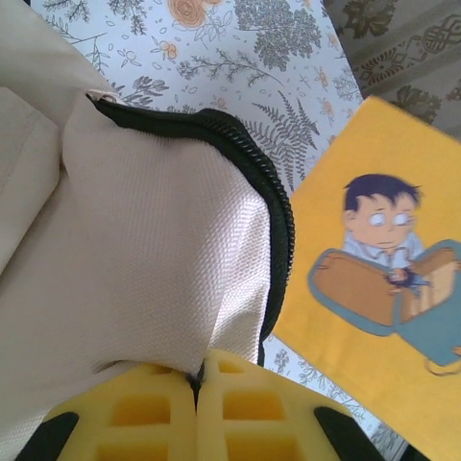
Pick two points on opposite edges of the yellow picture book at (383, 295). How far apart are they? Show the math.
True size ≈ 17.5 cm
Edges: (383, 101), (383, 421)
Apparent size = 421 - 101 = 320 px
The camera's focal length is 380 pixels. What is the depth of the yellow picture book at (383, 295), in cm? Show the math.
Depth = focal length · true size / apparent size = 380 · 17.5 / 320 = 20.8 cm
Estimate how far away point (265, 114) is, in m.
0.384
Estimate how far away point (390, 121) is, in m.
0.212
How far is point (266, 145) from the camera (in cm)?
37.9
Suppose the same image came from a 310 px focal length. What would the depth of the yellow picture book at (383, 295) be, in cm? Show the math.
Depth = focal length · true size / apparent size = 310 · 17.5 / 320 = 17.0 cm
